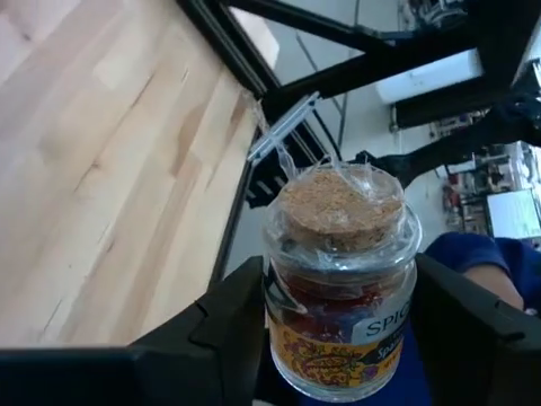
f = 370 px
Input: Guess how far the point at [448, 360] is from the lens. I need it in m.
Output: 0.072 metres.
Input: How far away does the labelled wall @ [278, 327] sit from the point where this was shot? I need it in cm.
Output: 9.2 centimetres.
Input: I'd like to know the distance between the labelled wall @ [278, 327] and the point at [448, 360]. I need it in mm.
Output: 40 millimetres.
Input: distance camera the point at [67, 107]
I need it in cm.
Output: 34.8 centimetres.
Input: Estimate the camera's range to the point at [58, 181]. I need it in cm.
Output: 33.1 centimetres.
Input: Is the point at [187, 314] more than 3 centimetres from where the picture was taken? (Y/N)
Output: Y.
